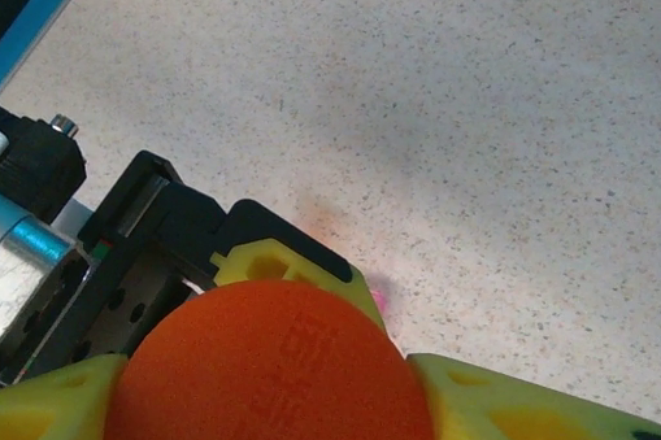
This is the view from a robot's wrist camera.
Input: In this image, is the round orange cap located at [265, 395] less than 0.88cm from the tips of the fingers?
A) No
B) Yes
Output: A) No
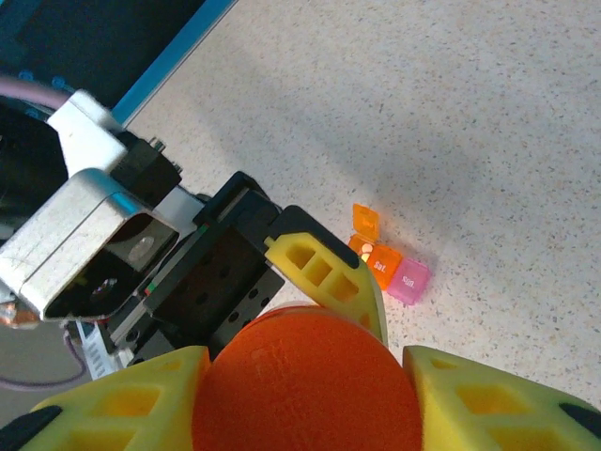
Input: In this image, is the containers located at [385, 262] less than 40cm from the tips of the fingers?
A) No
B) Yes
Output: B) Yes
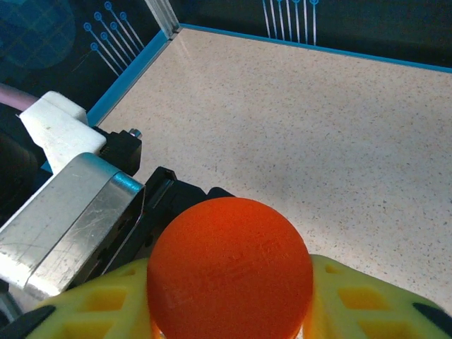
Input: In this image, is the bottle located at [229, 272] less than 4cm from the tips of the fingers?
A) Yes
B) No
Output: A) Yes
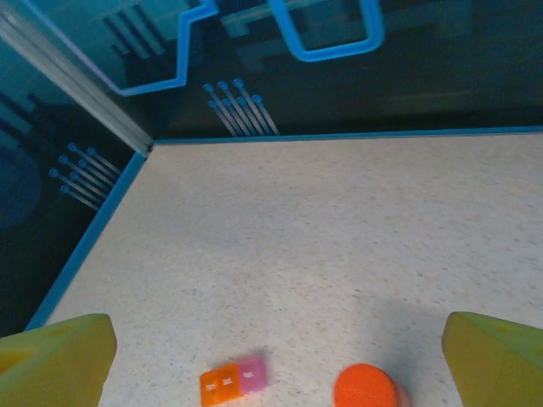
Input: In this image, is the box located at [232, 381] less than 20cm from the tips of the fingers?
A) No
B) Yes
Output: A) No
